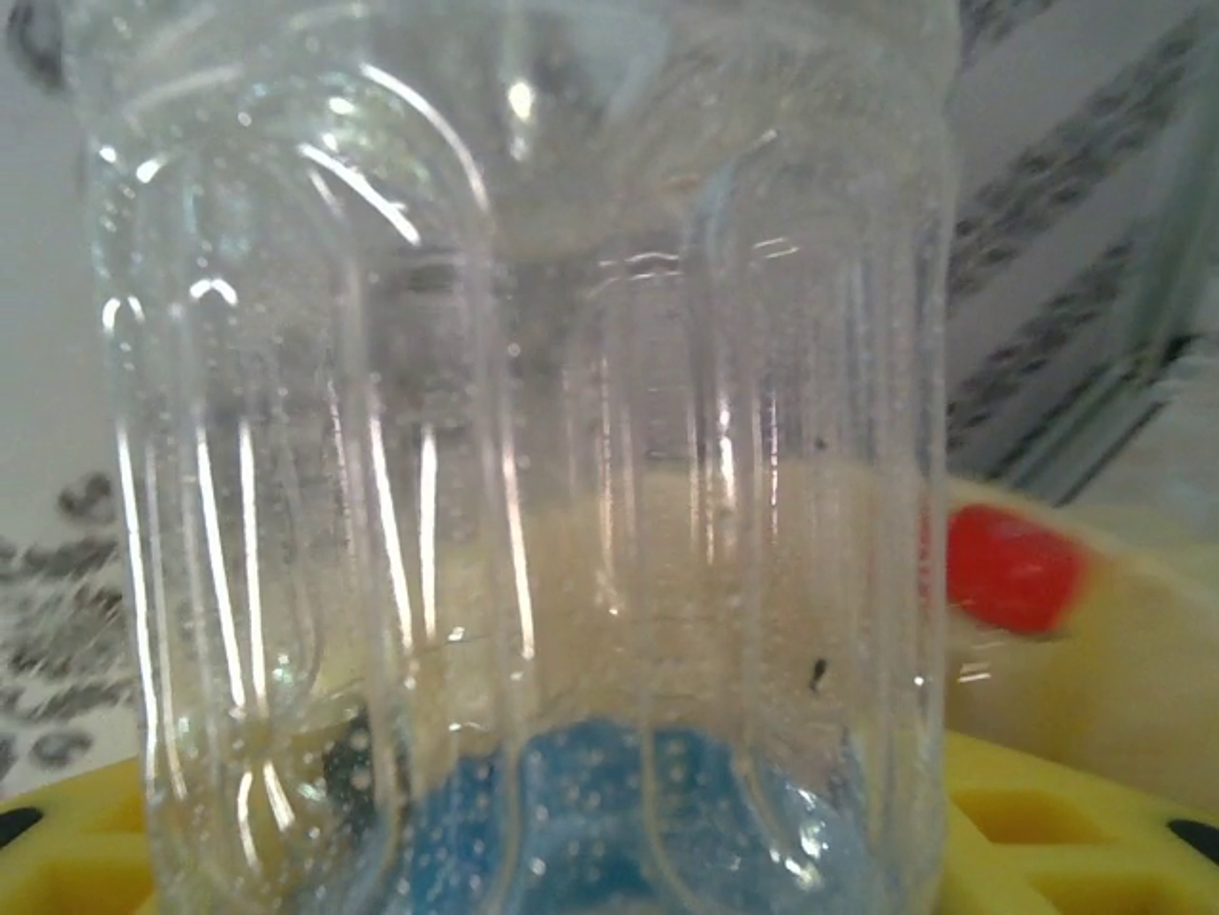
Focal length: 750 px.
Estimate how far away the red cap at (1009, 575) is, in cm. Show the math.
Physical span ≈ 2.5 cm
Opposite edges: (995, 626), (1025, 520)
Span in the image = √((1025 − 995)² + (626 − 520)²) = 110 px
Depth = focal length × physical span ÷ span in the image = 750 × 2.5 ÷ 110 = 17.0 cm
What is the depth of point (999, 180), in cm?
35.8
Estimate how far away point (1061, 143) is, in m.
0.377
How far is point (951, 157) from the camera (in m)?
0.325
